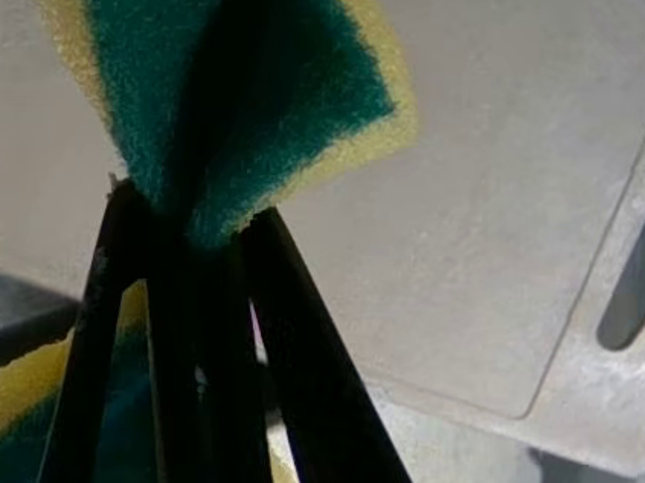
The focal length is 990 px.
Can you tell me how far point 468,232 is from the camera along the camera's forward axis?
0.402 meters

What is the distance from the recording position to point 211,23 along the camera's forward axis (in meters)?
0.126

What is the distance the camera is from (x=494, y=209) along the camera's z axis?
403 mm

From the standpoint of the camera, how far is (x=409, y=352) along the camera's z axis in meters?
0.397
